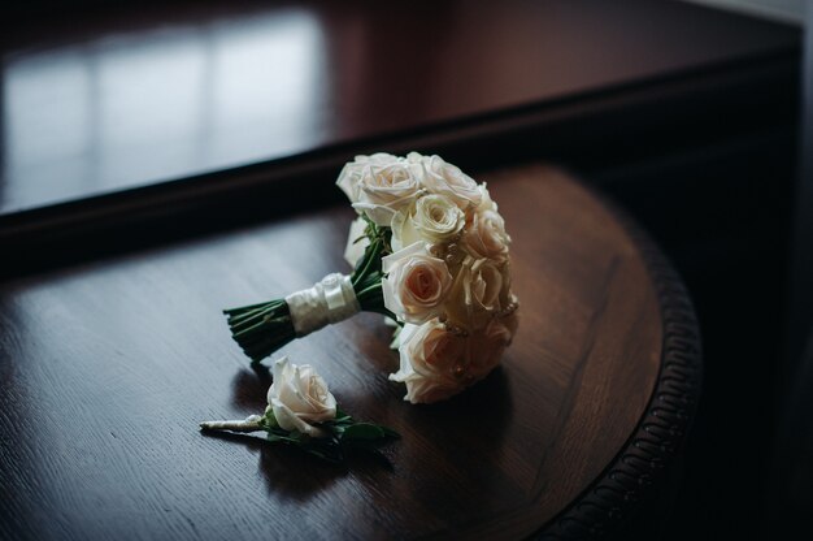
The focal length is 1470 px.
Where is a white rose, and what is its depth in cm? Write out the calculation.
Pixel: (414, 284)
Edges: (412, 245), (418, 323)
Size in pixels = sqrt((418 - 412)**2 + (323 - 245)**2) = 78 px
Physical size ~ 6.2 cm
Distance from the camera = focal length * physical size / size in pixels = 1470 * 6.2 / 78 = 116.8 cm
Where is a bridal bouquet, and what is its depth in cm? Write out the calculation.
Pixel: (409, 275)
Edges: (240, 345), (508, 236)
Size in pixels = sqrt((508 - 240)**2 + (345 - 236)**2) = 289 px
Physical size ~ 23.8 cm
Distance from the camera = focal length * physical size / size in pixels = 1470 * 23.8 / 289 = 121.1 cm
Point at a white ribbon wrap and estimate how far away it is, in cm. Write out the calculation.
Pixel: (322, 303)
Edges: (291, 320), (352, 289)
Size in pixels = sqrt((352 - 291)**2 + (320 - 289)**2) = 68 px
Physical size ~ 6.0 cm
Distance from the camera = focal length * physical size / size in pixels = 1470 * 6.0 / 68 = 129.7 cm
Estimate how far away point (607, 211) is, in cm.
160.3
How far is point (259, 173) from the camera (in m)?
1.56
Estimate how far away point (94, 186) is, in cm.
149.7
